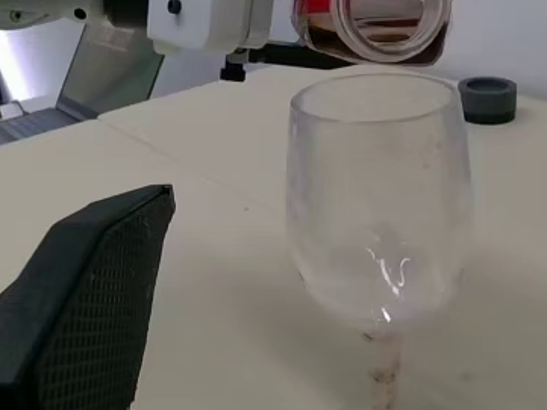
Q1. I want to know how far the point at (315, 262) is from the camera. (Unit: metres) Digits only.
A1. 0.209

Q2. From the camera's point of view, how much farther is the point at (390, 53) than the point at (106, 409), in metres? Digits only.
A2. 0.132

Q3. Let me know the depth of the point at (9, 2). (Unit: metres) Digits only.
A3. 0.237

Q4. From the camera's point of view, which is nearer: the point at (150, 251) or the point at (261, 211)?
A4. point at (150, 251)

